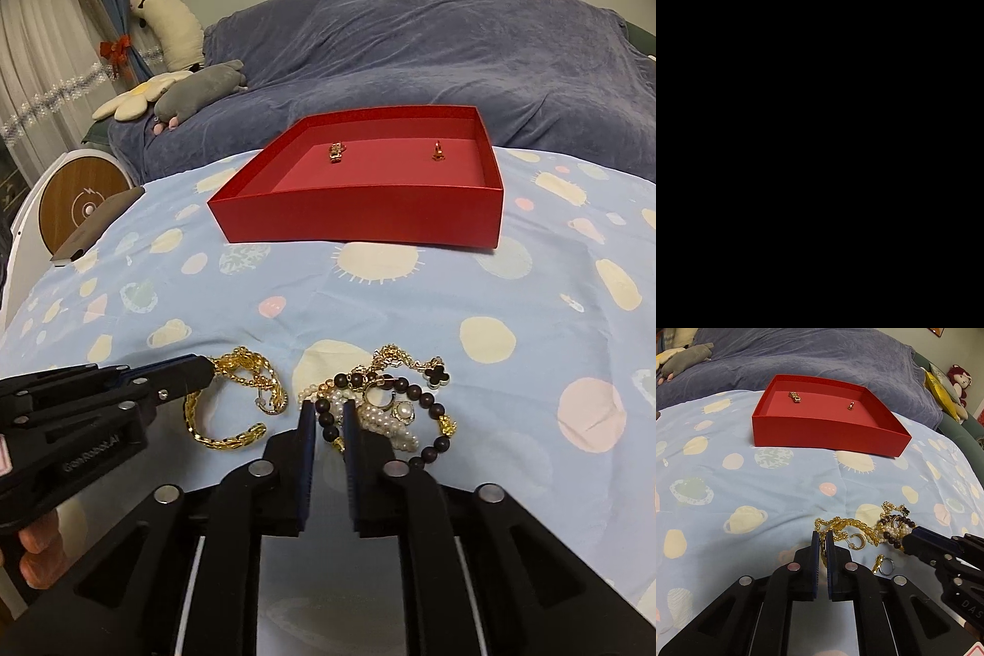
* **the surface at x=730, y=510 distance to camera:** 14 cm.
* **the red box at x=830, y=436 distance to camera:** 20 cm.
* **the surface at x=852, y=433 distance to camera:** 20 cm.
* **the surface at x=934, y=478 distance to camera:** 26 cm.
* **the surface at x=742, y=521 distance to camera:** 14 cm.
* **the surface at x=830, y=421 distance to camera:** 18 cm.
